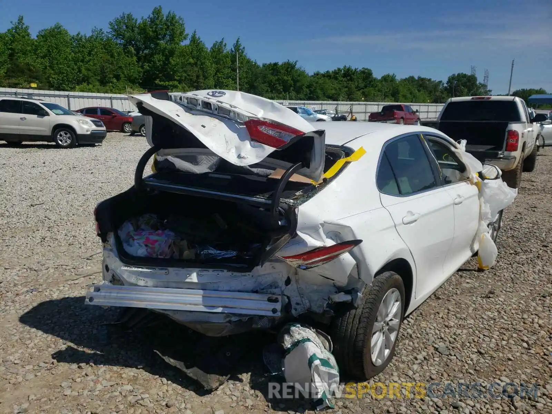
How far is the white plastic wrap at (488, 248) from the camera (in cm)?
475.4
